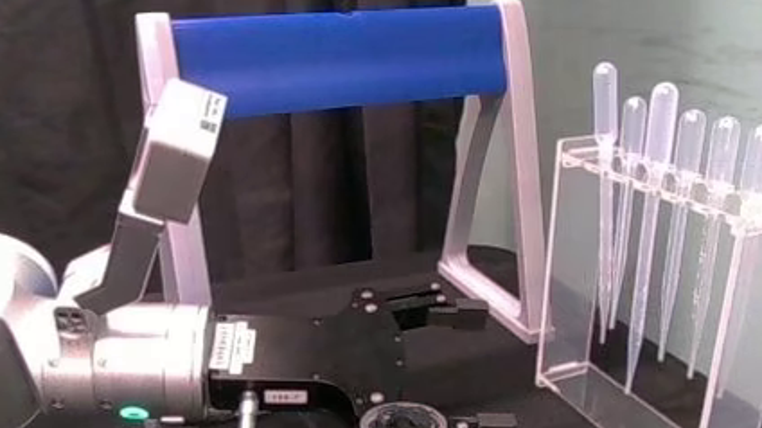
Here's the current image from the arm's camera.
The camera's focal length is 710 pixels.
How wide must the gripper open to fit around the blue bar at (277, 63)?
7 centimeters.

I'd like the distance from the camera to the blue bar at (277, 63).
51 centimeters.

